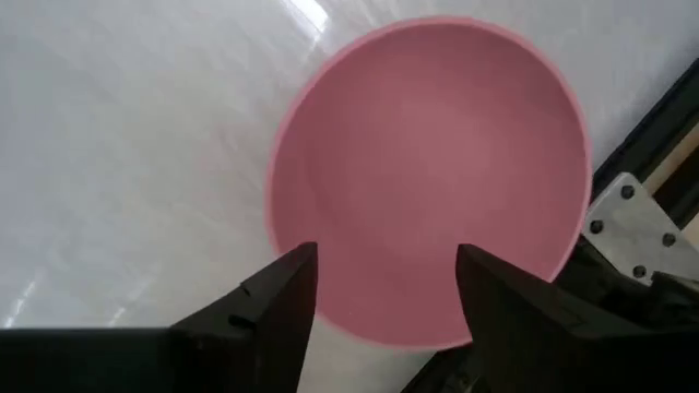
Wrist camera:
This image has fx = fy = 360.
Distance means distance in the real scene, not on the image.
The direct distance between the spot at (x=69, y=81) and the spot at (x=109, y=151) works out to 4 cm.
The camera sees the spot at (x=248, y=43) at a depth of 20 cm.
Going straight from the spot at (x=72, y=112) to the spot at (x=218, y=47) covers 9 cm.
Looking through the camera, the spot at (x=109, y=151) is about 20 cm away.
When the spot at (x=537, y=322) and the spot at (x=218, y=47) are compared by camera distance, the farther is the spot at (x=218, y=47).
